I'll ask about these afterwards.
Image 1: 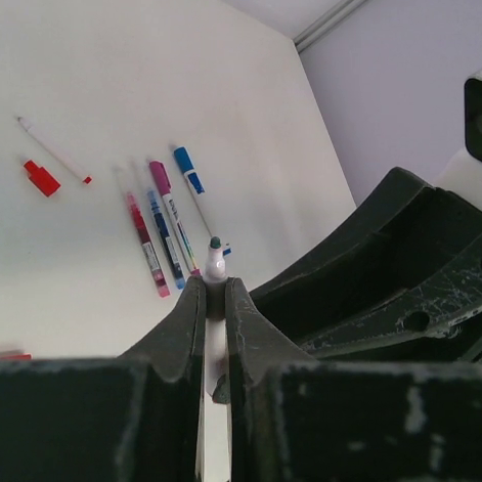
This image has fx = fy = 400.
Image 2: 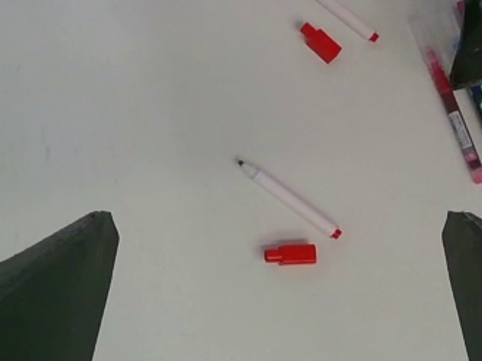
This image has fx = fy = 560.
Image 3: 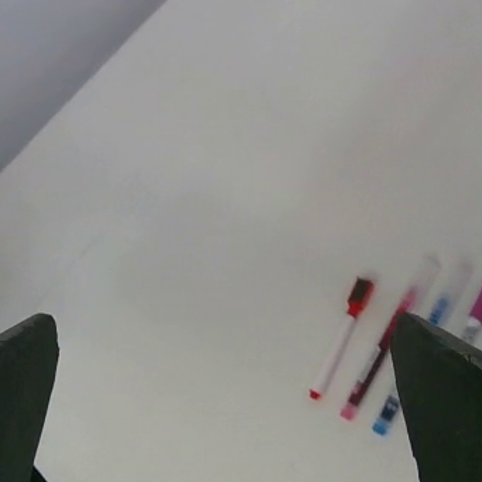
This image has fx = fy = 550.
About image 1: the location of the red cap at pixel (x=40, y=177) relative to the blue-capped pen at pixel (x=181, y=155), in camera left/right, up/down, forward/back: 0.113 m left, 0.048 m down and 0.137 m back
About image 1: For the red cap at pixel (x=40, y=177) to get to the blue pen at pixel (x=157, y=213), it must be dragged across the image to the right.
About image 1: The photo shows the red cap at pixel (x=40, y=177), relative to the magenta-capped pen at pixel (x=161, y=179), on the left.
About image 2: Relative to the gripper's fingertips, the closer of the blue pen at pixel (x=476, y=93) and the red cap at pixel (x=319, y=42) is the red cap.
